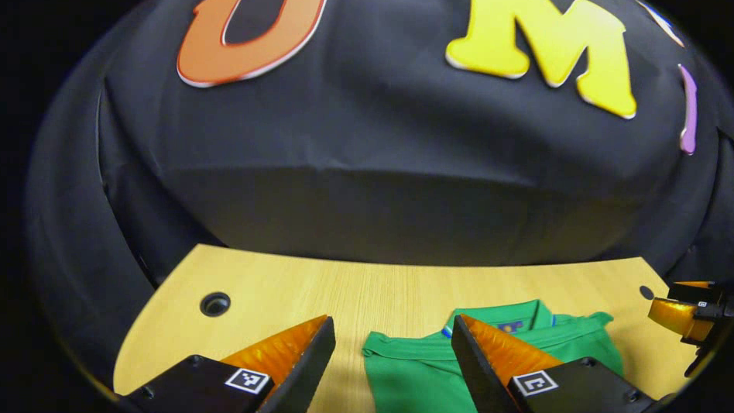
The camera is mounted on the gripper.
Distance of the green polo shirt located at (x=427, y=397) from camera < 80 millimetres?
Nope.
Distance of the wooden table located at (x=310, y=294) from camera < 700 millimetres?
Yep.
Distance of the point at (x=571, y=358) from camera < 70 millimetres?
Nope.
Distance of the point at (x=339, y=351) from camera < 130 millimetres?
Nope.
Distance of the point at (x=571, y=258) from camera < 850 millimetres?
Yep.
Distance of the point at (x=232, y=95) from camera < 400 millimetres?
Yep.
